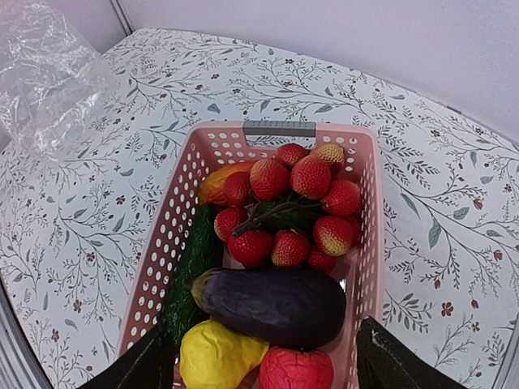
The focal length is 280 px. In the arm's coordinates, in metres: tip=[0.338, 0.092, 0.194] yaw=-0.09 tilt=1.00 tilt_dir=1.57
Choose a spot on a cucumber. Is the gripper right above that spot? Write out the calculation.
Cucumber: at (190, 259)
Where the gripper would land: (285, 340)
Error right in the picture: about -0.094 m
Error up in the picture: about 0.081 m
Picture right, in the arm's axes = (cos(yaw), sin(yaw)) = (cos(-0.09), sin(-0.09)) = (0.996, -0.090)
Picture up, in the arm's axes = (-sin(yaw), cos(yaw)) = (0.090, 0.996)
Move = error right * picture right + error up * picture up = -0.094 * (0.996, -0.090) + 0.081 * (0.090, 0.996) = (-0.086, 0.089) m
New position = tip + move = (0.338, 0.092) + (-0.086, 0.089) = (0.252, 0.181) m
Length of the move = sqrt((-0.086)^2 + 0.089^2) = 0.124 m
Lined up (within 0.02 m)? 0.124 >= 0.02, so no
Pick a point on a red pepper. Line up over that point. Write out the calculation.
Red pepper: at (296, 369)
Where the gripper would land: (285, 340)
Error right in the picture: about 0.008 m
Error up in the picture: about -0.024 m
Picture right, in the arm's axes = (cos(yaw), sin(yaw)) = (cos(-0.09), sin(-0.09)) = (0.996, -0.090)
Picture up, in the arm's axes = (-sin(yaw), cos(yaw)) = (0.090, 0.996)
Move = error right * picture right + error up * picture up = 0.008 * (0.996, -0.090) + (-0.024) * (0.090, 0.996) = (0.006, -0.025) m
New position = tip + move = (0.338, 0.092) + (0.006, -0.025) = (0.344, 0.067) m
Length of the move = sqrt(0.006^2 + (-0.025)^2) = 0.026 m
Lined up before moving (within 0.02 m)? 0.026 >= 0.02, so no
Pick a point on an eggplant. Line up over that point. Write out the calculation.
Eggplant: at (268, 304)
Where the gripper would land: (285, 340)
Error right in the picture: about -0.013 m
Error up in the picture: about 0.030 m
Picture right, in the arm's axes = (cos(yaw), sin(yaw)) = (cos(-0.09), sin(-0.09)) = (0.996, -0.090)
Picture up, in the arm's axes = (-sin(yaw), cos(yaw)) = (0.090, 0.996)
Move = error right * picture right + error up * picture up = -0.013 * (0.996, -0.090) + 0.030 * (0.090, 0.996) = (-0.010, 0.031) m
New position = tip + move = (0.338, 0.092) + (-0.010, 0.031) = (0.328, 0.123) m
Length of the move = sqrt((-0.010)^2 + 0.031^2) = 0.033 m
Lined up before moving (within 0.02 m)? 0.033 >= 0.02, so no
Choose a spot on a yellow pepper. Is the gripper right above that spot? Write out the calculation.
Yellow pepper: at (215, 356)
Where the gripper would land: (285, 340)
Error right in the picture: about -0.056 m
Error up in the picture: about -0.014 m
Picture right, in the arm's axes = (cos(yaw), sin(yaw)) = (cos(-0.09), sin(-0.09)) = (0.996, -0.090)
Picture up, in the arm's axes = (-sin(yaw), cos(yaw)) = (0.090, 0.996)
Move = error right * picture right + error up * picture up = -0.056 * (0.996, -0.090) + (-0.014) * (0.090, 0.996) = (-0.057, -0.009) m
New position = tip + move = (0.338, 0.092) + (-0.057, -0.009) = (0.281, 0.083) m
Length of the move = sqrt((-0.057)^2 + (-0.009)^2) = 0.058 m
Lined up (within 0.02 m)? 0.058 >= 0.02, so no
